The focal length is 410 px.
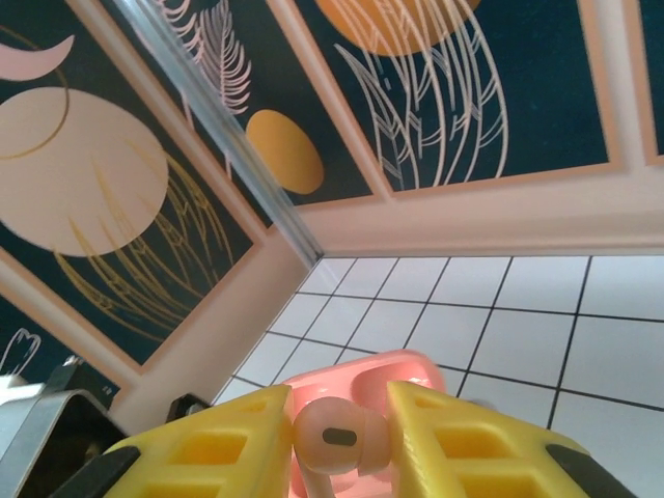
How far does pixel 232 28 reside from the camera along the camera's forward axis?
24.43 inches

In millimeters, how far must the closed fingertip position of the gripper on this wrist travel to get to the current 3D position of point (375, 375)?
39

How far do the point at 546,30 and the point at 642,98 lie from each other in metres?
0.12

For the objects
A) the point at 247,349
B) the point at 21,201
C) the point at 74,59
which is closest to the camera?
the point at 21,201

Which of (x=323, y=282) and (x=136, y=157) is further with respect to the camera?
(x=323, y=282)

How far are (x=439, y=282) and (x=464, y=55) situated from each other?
0.32m

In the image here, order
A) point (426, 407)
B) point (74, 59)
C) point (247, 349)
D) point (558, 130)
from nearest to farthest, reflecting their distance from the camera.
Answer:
point (426, 407) → point (558, 130) → point (74, 59) → point (247, 349)

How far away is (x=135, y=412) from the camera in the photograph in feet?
2.19

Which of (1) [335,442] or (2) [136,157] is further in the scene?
(2) [136,157]

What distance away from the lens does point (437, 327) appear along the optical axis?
56.6 centimetres

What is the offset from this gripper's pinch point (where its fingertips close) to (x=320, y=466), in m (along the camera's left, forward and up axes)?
(0.005, -0.006, -0.011)

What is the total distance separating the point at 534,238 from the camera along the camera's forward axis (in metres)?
0.59

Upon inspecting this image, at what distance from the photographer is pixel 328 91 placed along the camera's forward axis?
610 mm

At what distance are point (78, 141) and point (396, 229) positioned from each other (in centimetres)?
53.7

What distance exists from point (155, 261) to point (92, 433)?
2.038 feet

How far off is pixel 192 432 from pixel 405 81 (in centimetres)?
54.2

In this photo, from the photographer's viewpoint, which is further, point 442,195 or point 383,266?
point 383,266

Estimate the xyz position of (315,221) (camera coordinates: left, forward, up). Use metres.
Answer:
(0.033, 0.867, 0.067)

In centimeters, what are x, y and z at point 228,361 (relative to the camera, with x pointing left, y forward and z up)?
(19.2, 76.2, -20.2)

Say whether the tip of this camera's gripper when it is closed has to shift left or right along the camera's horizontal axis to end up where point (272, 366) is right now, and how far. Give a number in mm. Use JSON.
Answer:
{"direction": "left", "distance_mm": 101}

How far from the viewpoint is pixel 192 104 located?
742 millimetres

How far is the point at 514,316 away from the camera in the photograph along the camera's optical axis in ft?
1.69

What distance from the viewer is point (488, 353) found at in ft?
1.62

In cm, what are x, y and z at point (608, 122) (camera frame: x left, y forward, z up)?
(-30.0, 44.0, 14.1)

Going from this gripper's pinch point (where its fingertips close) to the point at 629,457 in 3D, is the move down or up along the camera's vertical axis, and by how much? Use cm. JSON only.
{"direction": "down", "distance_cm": 13.9}

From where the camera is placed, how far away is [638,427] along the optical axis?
0.36 m

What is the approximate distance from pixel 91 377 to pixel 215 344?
0.66m
